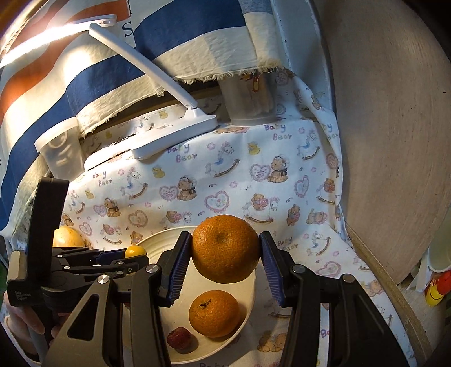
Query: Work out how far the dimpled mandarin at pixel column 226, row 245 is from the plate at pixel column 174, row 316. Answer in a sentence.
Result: The real-world distance between the dimpled mandarin at pixel column 226, row 245 and the plate at pixel column 174, row 316 is approximately 13.4 centimetres.
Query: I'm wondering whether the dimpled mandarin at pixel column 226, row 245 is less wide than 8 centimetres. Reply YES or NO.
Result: YES.
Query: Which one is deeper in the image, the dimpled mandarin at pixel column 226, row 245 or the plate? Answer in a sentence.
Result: Looking at the plate and the dimpled mandarin at pixel column 226, row 245, the one further back is the plate.
